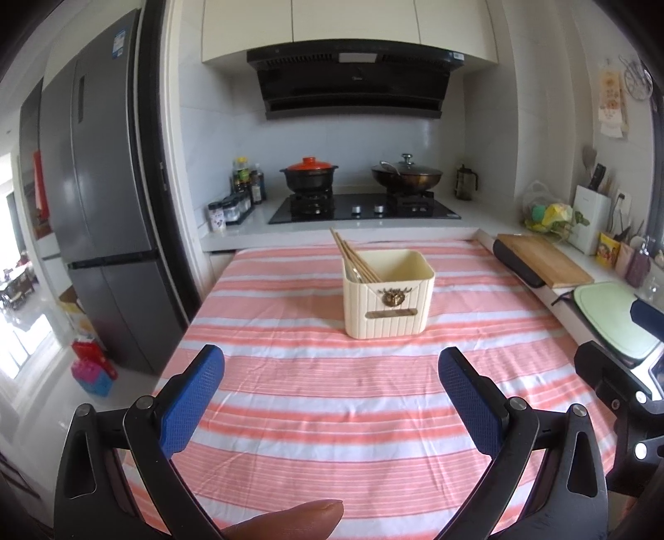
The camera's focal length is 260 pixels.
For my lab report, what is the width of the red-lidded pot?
7.8 inches.

